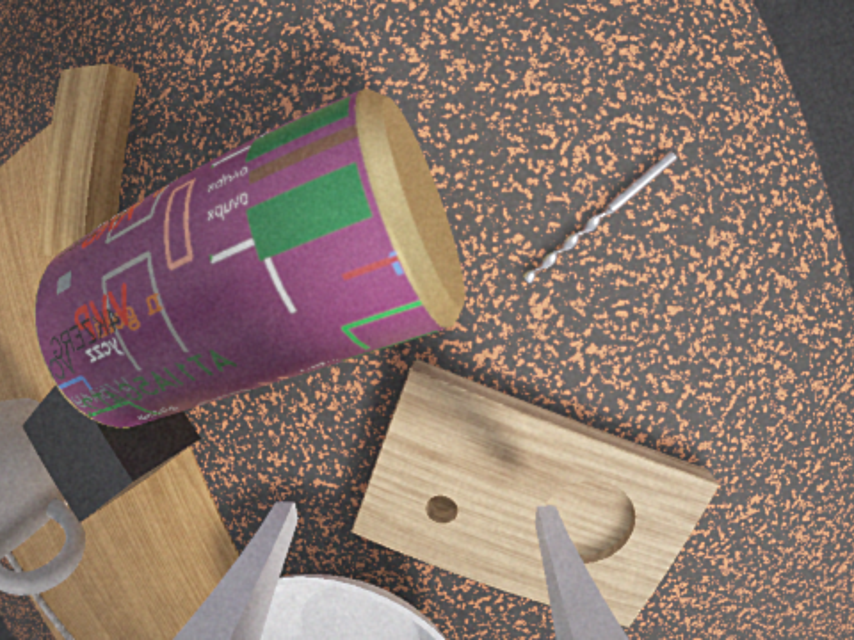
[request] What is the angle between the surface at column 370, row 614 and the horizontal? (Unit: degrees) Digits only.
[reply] 0
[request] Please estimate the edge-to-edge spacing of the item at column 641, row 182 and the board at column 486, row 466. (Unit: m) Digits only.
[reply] 0.037
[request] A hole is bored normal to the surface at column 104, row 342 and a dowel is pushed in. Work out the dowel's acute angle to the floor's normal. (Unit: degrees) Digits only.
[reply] 11
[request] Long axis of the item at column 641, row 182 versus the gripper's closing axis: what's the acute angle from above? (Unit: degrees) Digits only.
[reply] 41
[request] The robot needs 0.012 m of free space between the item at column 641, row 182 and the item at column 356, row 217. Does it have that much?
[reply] yes
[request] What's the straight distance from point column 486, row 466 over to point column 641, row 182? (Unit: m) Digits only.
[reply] 0.103
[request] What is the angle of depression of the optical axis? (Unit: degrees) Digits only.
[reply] 77
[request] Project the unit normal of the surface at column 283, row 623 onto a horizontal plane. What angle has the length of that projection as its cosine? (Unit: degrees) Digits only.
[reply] 44
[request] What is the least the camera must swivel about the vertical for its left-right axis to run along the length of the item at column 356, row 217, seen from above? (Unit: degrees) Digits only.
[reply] 19
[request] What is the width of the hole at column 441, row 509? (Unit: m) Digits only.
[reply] 0.011
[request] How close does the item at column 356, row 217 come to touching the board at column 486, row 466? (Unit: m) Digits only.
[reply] 0.016
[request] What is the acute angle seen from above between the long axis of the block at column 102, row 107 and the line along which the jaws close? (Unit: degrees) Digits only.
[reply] 81
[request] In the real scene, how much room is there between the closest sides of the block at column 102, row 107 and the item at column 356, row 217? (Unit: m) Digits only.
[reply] 0.014
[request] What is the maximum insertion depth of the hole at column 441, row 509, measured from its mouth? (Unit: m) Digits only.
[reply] 0.009
